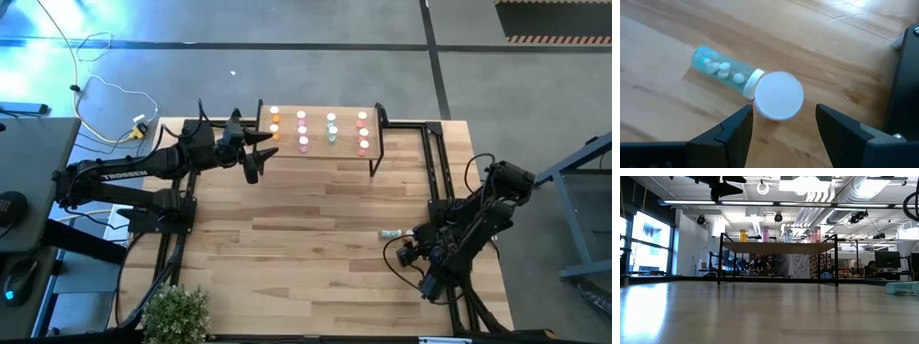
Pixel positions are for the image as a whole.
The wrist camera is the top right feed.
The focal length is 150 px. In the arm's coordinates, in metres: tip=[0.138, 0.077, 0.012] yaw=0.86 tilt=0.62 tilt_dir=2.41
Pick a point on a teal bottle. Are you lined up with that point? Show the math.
Teal bottle: pixel (722, 71)
Going straight down, the gripper lands at: (787, 109)
Error right in the image ~ -0.057 m
Error up in the image ~ 0.039 m
Image right, in the arm's axes = (cos(yaw), sin(yaw)) = (cos(0.86), sin(0.86)) = (0.652, 0.758)
Image up, in the arm's axes = (-sin(yaw), cos(yaw)) = (-0.758, 0.652)
Move = error right * image right + error up * image up = -0.057 * (0.652, 0.758) + 0.039 * (-0.758, 0.652) = (-0.067, -0.018) m
Goal = tip + move = (0.138, 0.077) + (-0.067, -0.018) = (0.071, 0.059) m
Distance to move = sqrt((-0.067)**2 + (-0.018)**2) = 0.069 m
Lined up (within 0.02 m)? 0.069 >= 0.02, so no
